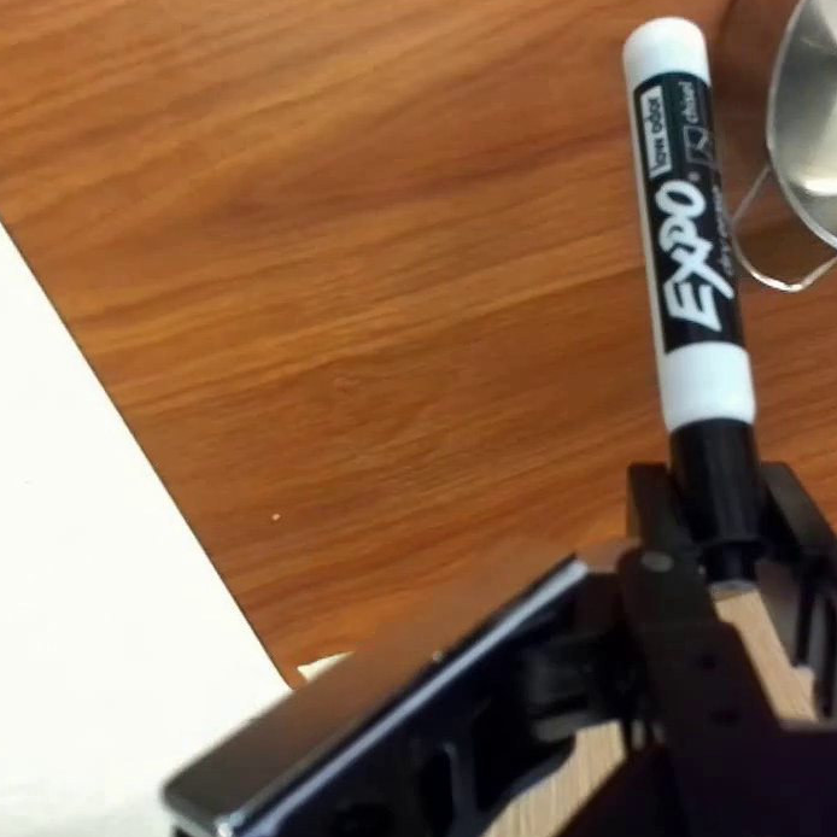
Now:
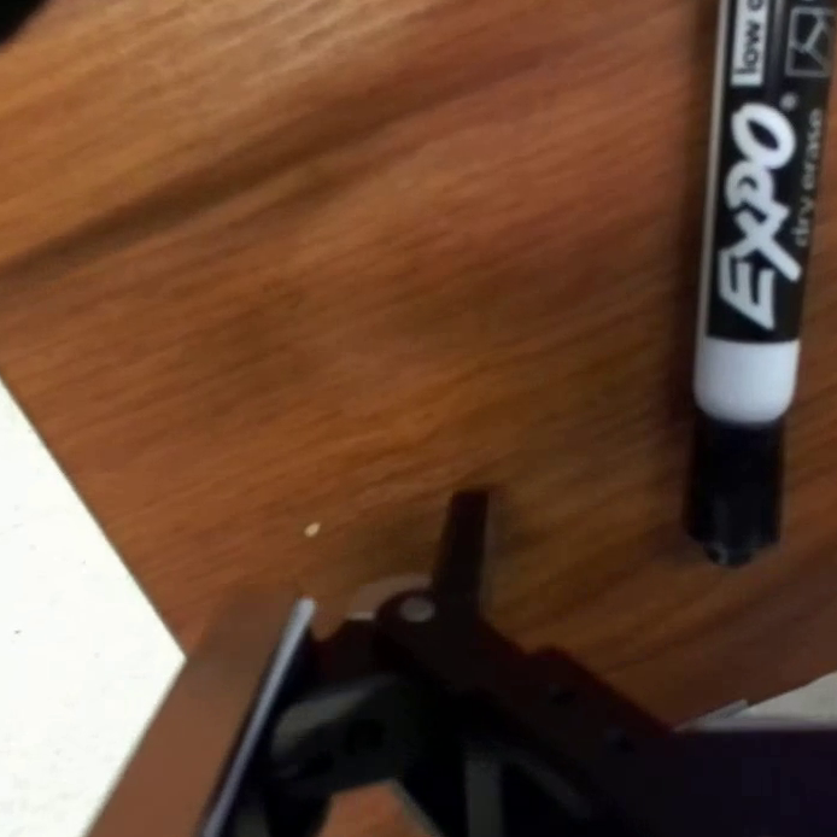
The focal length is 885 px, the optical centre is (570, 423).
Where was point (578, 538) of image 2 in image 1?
[401, 528]
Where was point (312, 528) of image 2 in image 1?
[276, 516]
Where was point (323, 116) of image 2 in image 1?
[291, 352]
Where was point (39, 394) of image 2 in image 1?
[158, 451]
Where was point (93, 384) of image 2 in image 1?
[183, 449]
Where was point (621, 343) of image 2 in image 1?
[422, 448]
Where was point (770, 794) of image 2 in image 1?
on the gripper
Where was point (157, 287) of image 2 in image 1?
[214, 413]
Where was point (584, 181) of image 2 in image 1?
[406, 383]
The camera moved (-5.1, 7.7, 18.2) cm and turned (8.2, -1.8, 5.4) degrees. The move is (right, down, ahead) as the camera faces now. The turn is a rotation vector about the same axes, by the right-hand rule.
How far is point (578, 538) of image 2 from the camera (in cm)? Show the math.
Match in image 1: (401, 528)
Lens distortion: small
Without the rotation = (401, 528) rotated by (-8.2, 1.8, -5.4) degrees = (442, 673)
Shift in x = 442 - 578 = -136 px
Pixels from centre = 442 - 570 = -128 px
Depth = (focal length * move right - pixels from centre * move ahead) / shift = (885 * (-5.1) - (-128) * 18.2) / (-136) = (-4513.5 - (-2329.6)) / (-136) = -2183.9 / (-136) = 16.1 cm
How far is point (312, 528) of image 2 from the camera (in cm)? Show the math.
Match in image 1: (276, 516)
Lens distortion: small
Without the rotation = (276, 516) rotated by (-8.2, 1.8, -5.4) degrees = (315, 672)
Shift in y = 672 - 528 = 144 px
Pixels from centre = 672 - 423 = 249 px
Depth = (focal length * move down - pixels from centre * move ahead) / shift = (885 * 7.7 - 249 * 18.2) / 144 = (6814.5 - 4531.8) / 144 = 2282.7 / 144 = 15.9 cm
